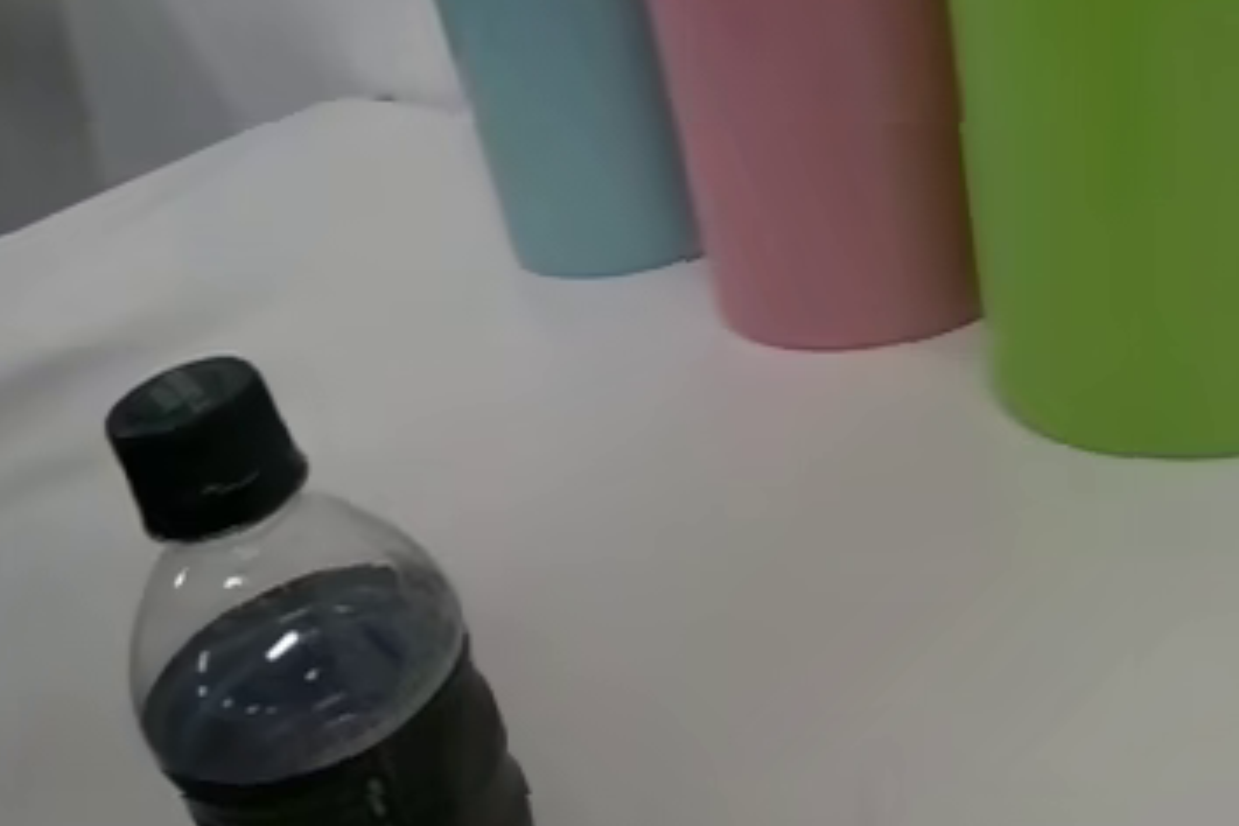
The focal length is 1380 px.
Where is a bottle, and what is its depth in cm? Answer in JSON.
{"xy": [351, 764], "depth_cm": 25.8}
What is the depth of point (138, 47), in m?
1.491
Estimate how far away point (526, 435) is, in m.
0.600
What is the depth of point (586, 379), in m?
0.634
